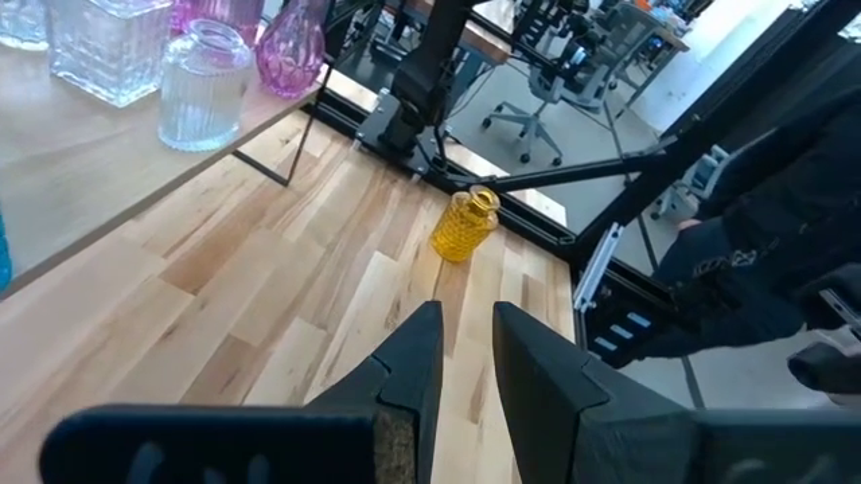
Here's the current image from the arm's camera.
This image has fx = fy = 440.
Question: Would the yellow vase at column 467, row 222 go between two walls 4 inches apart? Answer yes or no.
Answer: Yes.

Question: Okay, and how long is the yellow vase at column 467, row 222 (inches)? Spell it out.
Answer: Four inches.

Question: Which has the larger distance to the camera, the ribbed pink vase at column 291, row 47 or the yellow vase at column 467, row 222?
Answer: The yellow vase.

